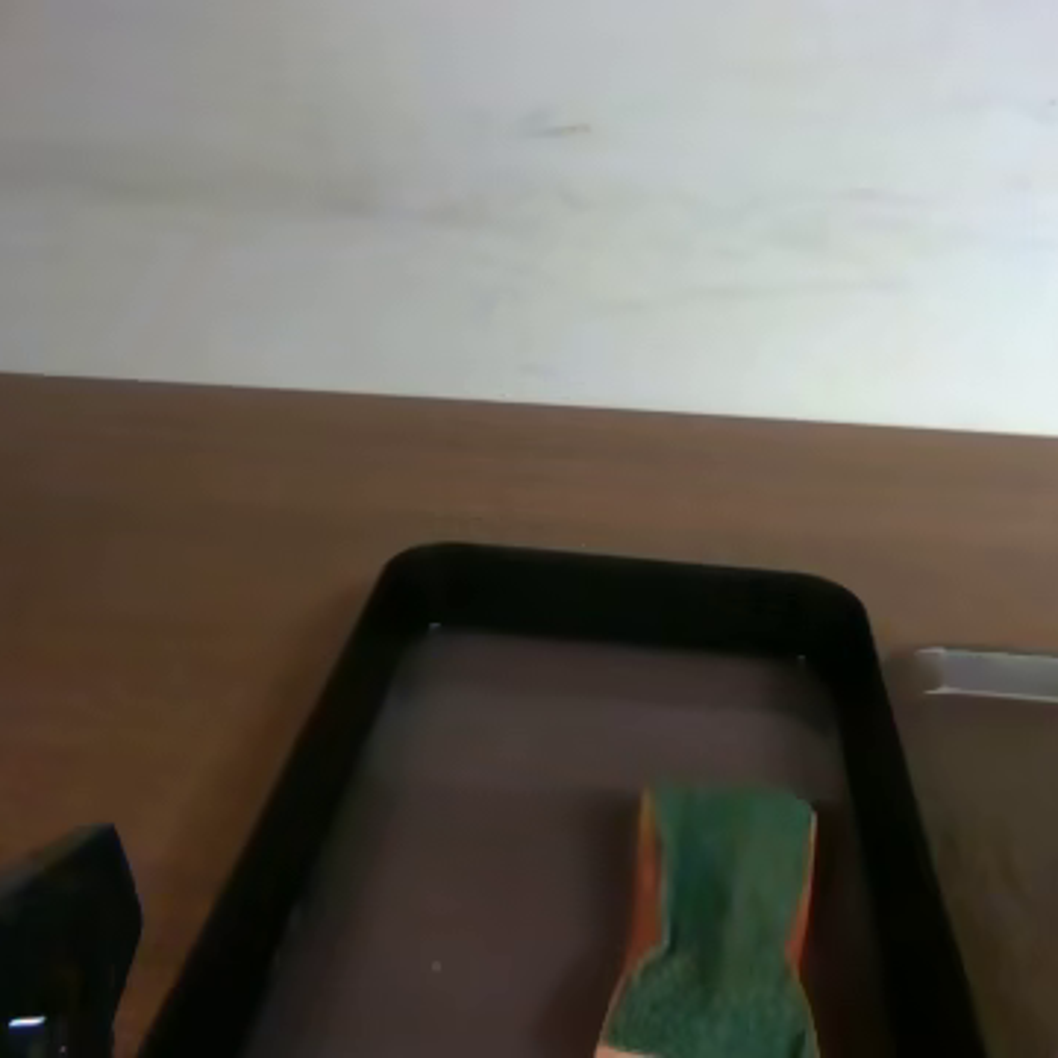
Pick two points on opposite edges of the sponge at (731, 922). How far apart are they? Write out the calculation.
Real size ~ 4.7 cm
Edges: (633, 922), (806, 922)
Size in pixels = 806 - 633 = 173 px
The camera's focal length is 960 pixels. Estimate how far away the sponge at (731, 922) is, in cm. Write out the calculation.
Distance from the camera = focal length * real size / size in pixels = 960 * 4.7 / 173 = 26.1 cm
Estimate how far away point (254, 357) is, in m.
0.622
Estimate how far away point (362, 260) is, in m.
0.590
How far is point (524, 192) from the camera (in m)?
0.568
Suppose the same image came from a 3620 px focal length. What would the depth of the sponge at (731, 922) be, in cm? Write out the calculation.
Distance from the camera = focal length * real size / size in pixels = 3620 * 4.7 / 173 = 98.3 cm
